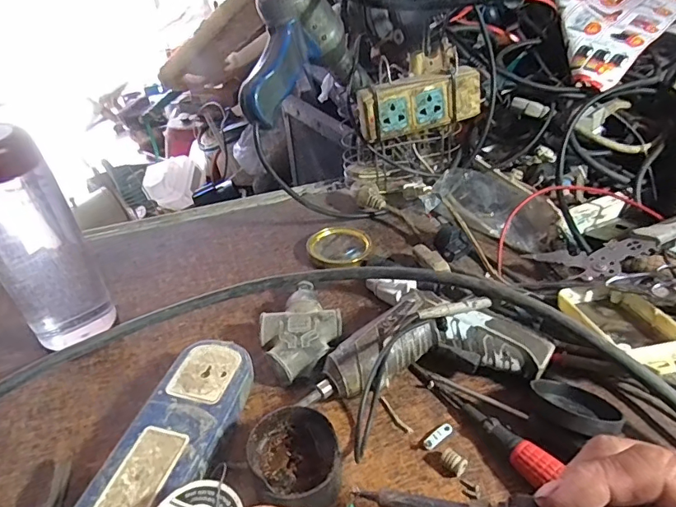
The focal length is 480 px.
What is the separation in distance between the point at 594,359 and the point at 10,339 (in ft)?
1.655

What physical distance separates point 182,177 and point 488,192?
5.193 feet

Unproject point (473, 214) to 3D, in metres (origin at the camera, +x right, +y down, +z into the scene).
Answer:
(0.153, -0.044, 0.543)

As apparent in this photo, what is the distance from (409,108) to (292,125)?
0.619 m

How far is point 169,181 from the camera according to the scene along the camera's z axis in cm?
186.0

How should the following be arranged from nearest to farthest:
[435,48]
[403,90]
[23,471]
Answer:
[23,471] → [403,90] → [435,48]

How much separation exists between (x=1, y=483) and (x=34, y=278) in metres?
0.142

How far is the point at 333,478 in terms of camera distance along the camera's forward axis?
0.297 meters

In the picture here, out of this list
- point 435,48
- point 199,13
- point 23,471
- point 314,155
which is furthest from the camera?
point 199,13

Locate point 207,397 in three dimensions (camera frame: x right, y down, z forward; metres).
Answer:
(-0.093, 0.103, 0.340)

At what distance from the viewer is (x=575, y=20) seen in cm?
57.5

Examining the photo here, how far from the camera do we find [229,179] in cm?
191.5

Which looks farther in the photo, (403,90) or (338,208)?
(338,208)

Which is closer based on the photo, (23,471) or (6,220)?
(6,220)

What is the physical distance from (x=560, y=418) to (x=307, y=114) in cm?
84.0

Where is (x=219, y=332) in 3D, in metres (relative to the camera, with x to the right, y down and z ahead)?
(-0.108, 0.072, 0.433)

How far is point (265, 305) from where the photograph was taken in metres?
0.457

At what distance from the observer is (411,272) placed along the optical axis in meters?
0.424

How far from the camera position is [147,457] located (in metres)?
0.306

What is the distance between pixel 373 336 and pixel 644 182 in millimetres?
350

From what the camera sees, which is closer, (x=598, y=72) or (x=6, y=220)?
(x=6, y=220)

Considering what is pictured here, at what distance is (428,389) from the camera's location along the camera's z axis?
37.3 centimetres

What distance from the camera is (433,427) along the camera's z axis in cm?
34.9
